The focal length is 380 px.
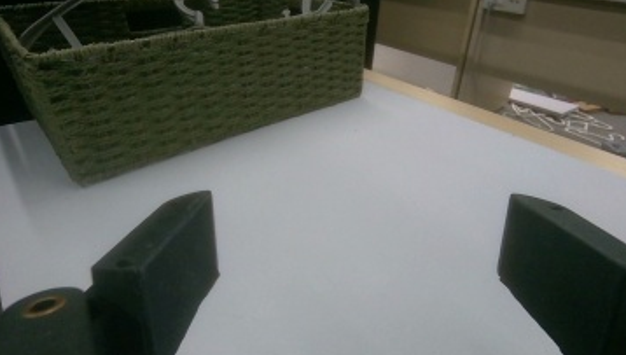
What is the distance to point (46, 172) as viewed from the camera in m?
0.38

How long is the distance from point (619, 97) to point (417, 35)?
0.92 m

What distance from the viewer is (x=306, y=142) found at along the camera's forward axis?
43.7 centimetres

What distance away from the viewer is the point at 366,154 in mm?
413

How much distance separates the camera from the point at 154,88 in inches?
14.23

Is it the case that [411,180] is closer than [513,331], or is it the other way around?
[513,331]

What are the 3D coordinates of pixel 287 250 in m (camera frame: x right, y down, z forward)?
(-0.019, 0.056, 0.289)

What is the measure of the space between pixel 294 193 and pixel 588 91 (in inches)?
62.95

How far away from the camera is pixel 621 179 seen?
0.38 metres

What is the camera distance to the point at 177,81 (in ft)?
1.22

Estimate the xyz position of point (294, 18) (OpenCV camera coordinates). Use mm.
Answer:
(-20, -179, 431)

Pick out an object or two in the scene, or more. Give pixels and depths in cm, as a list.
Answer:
- basket (189, 81): 38.0 cm

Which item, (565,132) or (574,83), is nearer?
(574,83)

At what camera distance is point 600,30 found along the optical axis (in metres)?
1.34

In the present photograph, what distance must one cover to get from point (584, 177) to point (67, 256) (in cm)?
47.1

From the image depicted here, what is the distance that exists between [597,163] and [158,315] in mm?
518

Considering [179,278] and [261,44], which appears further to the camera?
[261,44]

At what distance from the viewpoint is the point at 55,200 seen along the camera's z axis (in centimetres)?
34.0
